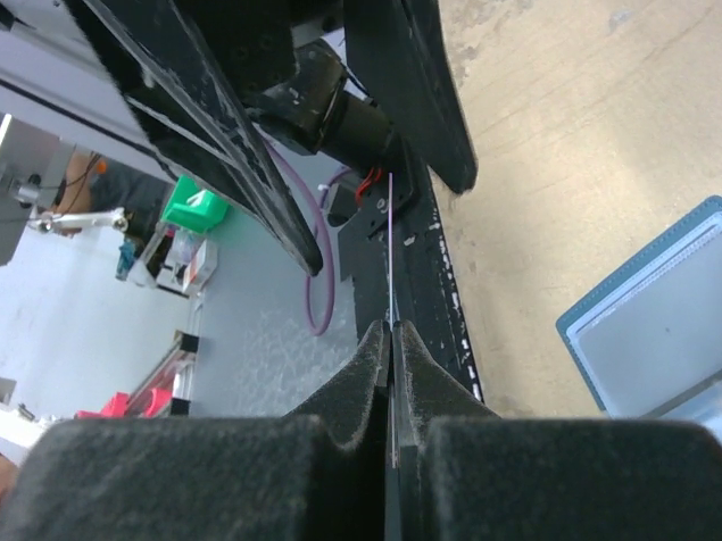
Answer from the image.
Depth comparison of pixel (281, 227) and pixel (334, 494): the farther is pixel (281, 227).
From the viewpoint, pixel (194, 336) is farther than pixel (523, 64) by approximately 42 cm.
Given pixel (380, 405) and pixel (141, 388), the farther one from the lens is pixel (141, 388).
